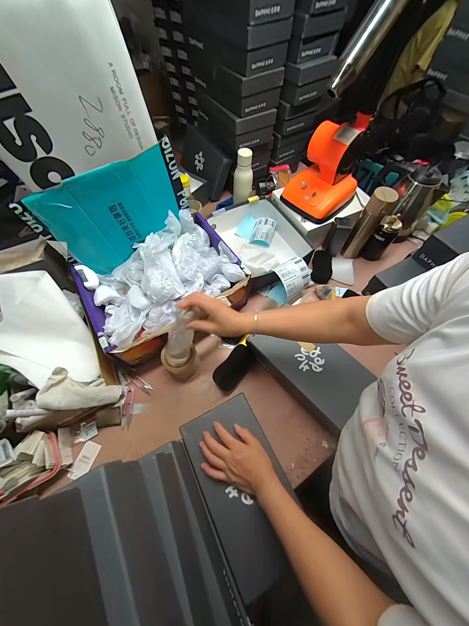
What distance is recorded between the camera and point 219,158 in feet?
2.783

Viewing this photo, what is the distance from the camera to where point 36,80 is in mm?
358

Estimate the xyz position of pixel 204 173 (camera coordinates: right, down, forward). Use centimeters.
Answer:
(-12.2, -57.4, 94.2)

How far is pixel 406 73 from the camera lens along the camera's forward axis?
142.9 cm

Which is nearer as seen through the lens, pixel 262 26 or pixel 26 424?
pixel 26 424

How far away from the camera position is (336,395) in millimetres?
517

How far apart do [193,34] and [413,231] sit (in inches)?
38.31

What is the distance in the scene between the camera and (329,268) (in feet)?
2.571

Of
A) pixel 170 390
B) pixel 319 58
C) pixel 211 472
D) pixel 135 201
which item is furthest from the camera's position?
pixel 319 58

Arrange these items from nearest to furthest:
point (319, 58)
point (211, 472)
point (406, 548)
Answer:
point (406, 548), point (211, 472), point (319, 58)

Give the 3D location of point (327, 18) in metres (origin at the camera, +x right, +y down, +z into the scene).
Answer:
(0.269, -0.849, 0.660)

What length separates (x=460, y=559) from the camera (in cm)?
16.5

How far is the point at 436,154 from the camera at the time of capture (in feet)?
2.918

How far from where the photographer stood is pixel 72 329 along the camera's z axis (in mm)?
561

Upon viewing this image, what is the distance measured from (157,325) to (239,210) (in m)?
0.522

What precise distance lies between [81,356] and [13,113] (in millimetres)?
473

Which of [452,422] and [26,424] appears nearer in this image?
[452,422]

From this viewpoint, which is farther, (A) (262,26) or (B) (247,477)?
(A) (262,26)

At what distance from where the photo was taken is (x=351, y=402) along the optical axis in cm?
50.3

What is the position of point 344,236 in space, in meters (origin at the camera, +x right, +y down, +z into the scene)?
(0.362, -0.251, 0.754)

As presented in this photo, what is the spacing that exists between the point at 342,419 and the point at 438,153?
42.67 inches

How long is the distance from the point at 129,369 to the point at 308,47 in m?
1.078

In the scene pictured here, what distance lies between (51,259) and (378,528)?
79.4cm
